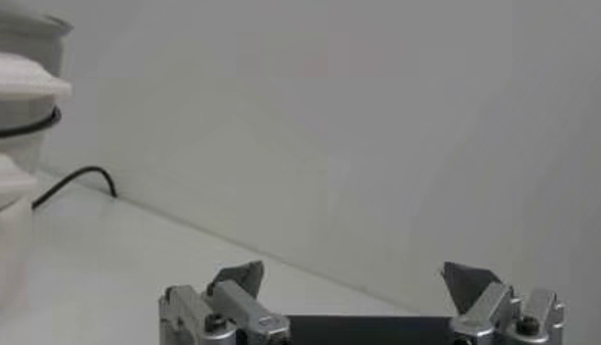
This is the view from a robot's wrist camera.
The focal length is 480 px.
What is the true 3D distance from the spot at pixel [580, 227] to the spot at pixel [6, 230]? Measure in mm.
519 millimeters

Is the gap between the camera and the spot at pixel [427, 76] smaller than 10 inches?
No

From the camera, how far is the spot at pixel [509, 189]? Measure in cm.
50.2 centimeters

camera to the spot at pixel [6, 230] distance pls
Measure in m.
0.347 meters

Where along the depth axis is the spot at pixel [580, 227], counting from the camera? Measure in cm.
48.3 centimeters

